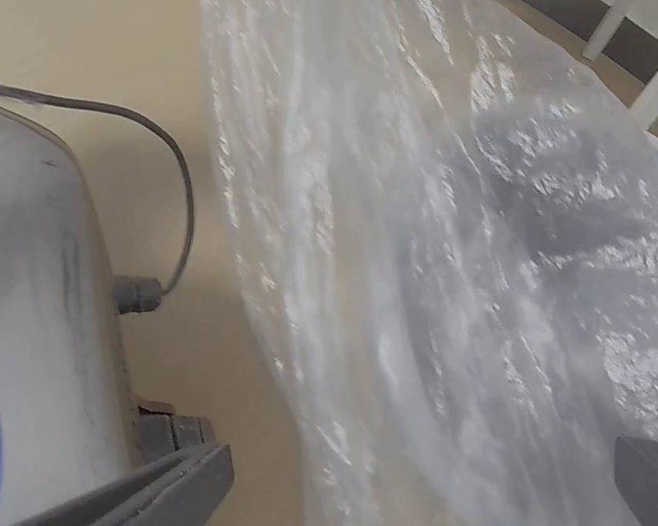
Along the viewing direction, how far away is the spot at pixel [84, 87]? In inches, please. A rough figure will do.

approx. 20 in

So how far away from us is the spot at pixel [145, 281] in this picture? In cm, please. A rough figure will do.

approx. 29 cm

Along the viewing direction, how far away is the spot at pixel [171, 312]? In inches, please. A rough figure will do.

approx. 15 in

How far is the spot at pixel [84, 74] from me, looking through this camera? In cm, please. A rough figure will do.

approx. 52 cm

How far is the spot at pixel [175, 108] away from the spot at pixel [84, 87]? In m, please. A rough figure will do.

approx. 0.15 m

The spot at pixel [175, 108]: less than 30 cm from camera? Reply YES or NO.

NO

